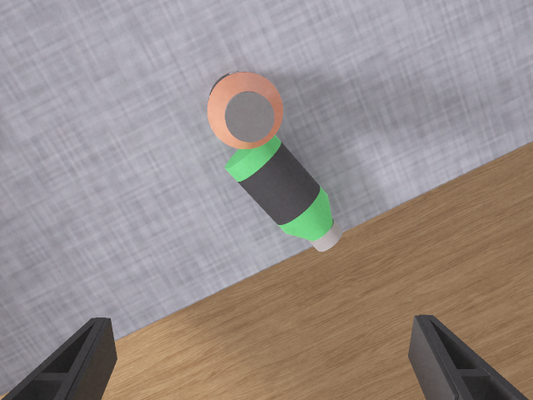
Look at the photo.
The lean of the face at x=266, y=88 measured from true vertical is 27 deg.
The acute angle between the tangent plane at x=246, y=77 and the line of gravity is 27 deg.
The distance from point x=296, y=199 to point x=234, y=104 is 12.8 cm.
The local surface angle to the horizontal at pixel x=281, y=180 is 10 deg.
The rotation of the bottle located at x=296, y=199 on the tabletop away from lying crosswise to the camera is 49 deg.
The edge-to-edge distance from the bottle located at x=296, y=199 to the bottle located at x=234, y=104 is 0.5 cm.
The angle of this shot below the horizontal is 73 deg.
